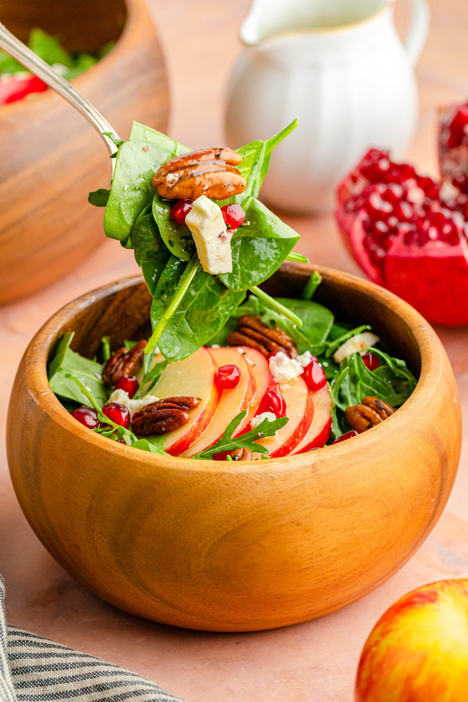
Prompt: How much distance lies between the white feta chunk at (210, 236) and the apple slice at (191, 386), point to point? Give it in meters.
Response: 0.080

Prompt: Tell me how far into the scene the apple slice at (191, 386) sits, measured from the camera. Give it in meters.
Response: 0.521

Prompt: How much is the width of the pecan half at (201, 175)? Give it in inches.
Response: 0.7

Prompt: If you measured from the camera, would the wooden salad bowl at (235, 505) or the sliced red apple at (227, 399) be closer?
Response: wooden salad bowl

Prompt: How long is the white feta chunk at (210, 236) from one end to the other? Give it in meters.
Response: 0.031

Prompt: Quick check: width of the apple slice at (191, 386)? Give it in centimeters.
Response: 2.8

